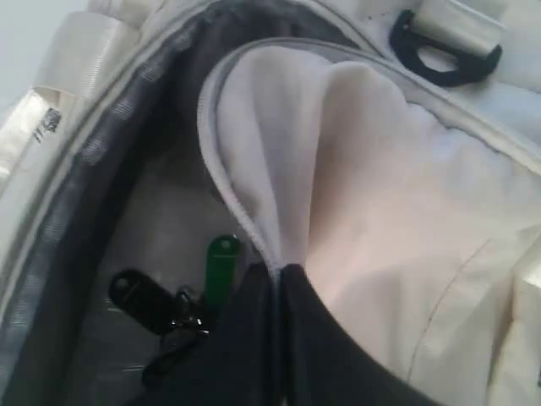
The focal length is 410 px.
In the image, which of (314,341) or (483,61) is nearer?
(314,341)

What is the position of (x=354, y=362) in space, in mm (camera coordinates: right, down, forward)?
(14, 30, 71)

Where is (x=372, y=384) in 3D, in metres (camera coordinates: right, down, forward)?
(0.016, 0.031, 0.064)

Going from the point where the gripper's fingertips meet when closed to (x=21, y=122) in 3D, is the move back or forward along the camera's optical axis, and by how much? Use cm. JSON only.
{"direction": "forward", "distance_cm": 17.6}

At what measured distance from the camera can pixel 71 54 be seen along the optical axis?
7.48 inches

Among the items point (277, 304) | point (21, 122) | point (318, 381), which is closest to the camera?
point (318, 381)

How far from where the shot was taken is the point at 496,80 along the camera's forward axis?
212 mm

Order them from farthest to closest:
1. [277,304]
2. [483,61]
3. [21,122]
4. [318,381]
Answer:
[21,122]
[483,61]
[277,304]
[318,381]

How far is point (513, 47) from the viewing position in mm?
213

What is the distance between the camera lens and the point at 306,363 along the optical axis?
0.232 ft

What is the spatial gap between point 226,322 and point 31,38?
0.306 m

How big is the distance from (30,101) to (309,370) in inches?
11.81

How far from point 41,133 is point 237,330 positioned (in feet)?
0.897

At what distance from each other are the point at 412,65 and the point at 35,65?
0.258m

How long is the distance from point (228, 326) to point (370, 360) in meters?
0.028

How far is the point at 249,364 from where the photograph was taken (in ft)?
0.230

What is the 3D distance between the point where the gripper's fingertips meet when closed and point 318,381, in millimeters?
55

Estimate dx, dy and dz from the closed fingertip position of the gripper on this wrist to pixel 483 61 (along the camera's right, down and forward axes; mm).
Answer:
(105, -93, 90)

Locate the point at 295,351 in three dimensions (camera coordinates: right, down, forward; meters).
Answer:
(0.005, 0.030, 0.076)

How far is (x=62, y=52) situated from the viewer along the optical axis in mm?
193

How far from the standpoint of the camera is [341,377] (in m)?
0.066

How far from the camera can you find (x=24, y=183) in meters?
0.293

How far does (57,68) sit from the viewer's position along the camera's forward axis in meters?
0.191
